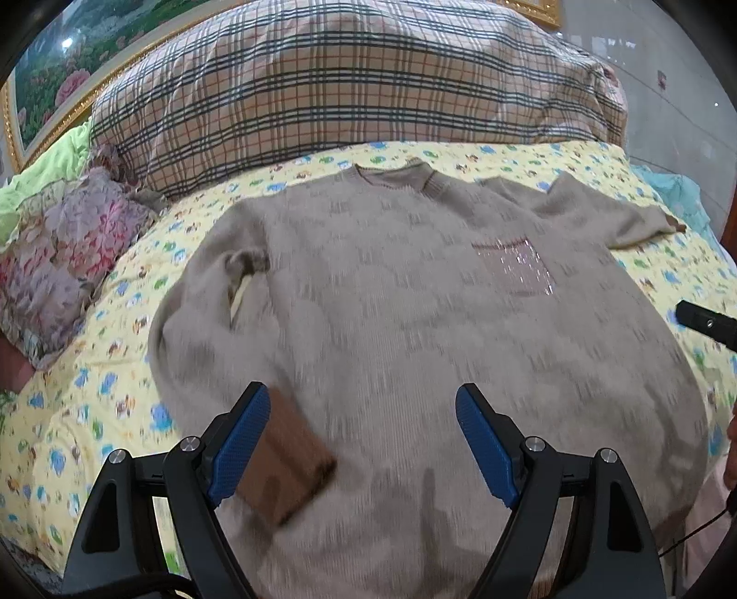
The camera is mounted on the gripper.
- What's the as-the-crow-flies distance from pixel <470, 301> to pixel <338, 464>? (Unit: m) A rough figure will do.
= 0.18
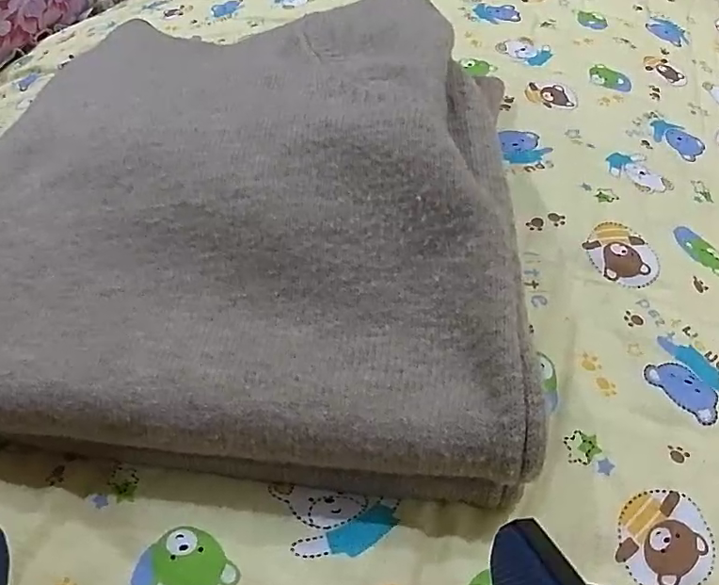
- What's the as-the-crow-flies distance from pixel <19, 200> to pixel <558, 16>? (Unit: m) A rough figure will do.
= 0.36
